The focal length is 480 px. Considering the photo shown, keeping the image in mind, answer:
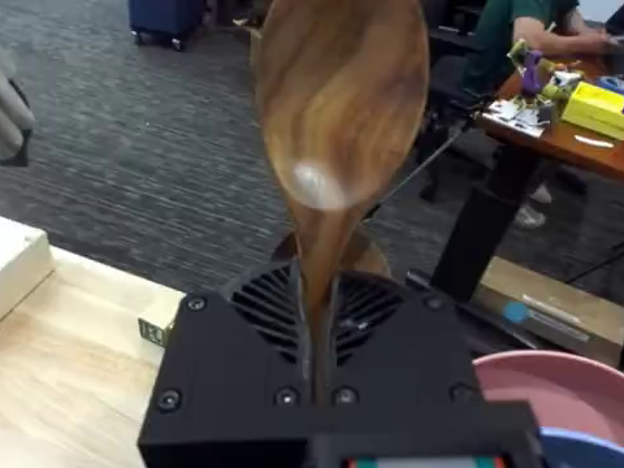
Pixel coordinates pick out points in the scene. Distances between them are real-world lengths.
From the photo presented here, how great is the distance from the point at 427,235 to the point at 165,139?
140.1cm

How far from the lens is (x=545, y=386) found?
33.6 cm

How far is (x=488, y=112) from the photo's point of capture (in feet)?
4.288

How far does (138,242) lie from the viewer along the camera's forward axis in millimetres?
1846

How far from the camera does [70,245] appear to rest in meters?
1.770

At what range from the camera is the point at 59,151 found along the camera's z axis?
2.201 m

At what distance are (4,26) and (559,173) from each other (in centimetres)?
370.3

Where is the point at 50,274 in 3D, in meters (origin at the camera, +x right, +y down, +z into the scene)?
(-0.274, 0.043, 0.497)

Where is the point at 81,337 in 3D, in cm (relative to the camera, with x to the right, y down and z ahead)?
(-21.6, 9.7, 44.7)

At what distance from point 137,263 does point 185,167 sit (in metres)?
0.683

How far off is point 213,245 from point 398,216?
891 millimetres

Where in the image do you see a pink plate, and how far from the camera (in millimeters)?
[566, 389], 332 millimeters

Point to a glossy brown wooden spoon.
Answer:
(337, 96)

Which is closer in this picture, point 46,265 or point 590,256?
point 46,265

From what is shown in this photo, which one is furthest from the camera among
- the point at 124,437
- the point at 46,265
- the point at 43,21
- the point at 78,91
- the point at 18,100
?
the point at 43,21

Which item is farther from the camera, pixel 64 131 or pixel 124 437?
pixel 64 131

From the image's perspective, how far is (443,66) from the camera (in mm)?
2324

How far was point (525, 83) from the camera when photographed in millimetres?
1273

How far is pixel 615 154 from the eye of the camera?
1.273 meters
